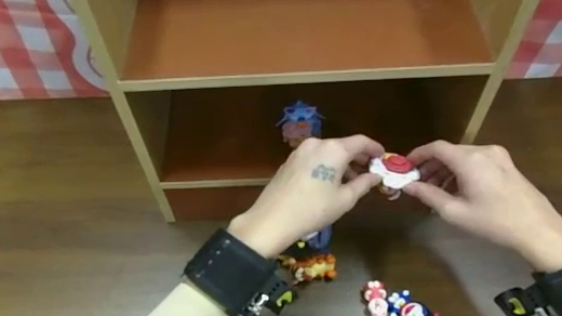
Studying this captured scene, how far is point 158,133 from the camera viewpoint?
59.5 cm

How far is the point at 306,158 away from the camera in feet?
1.451

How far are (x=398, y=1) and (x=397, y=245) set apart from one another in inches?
11.13

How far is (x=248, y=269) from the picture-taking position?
1.277 feet

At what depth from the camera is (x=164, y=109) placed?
592 mm

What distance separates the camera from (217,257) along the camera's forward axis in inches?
15.53

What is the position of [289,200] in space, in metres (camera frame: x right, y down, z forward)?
(0.007, 0.039, 0.424)

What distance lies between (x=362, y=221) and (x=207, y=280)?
0.278 m

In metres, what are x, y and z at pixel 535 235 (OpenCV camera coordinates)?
(0.196, 0.067, 0.407)

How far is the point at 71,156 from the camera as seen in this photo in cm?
71.4

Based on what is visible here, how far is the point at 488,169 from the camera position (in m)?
0.430

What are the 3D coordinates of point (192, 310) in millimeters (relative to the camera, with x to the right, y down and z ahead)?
(-67, 128, 383)

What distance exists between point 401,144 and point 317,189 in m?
0.168

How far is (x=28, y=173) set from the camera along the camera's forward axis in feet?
2.246

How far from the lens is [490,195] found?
42.8cm
